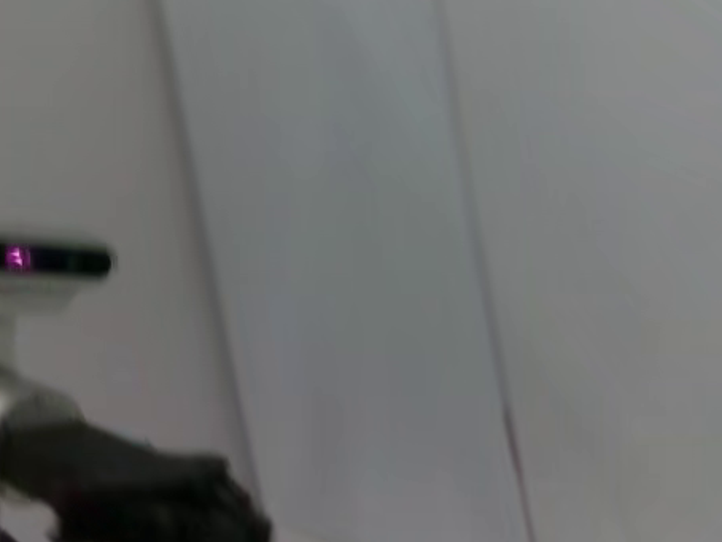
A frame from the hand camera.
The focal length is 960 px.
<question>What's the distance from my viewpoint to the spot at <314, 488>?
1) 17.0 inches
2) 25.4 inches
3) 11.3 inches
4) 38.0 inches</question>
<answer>4</answer>
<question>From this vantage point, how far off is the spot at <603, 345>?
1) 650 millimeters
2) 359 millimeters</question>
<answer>1</answer>
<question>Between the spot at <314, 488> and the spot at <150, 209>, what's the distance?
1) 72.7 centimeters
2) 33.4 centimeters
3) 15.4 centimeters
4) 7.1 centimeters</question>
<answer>2</answer>
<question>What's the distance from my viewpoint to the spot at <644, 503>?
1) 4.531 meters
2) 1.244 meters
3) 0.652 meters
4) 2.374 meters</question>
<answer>3</answer>
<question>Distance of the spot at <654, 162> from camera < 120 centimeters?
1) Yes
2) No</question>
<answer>1</answer>
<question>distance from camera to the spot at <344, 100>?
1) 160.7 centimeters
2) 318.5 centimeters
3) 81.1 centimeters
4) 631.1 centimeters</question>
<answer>3</answer>
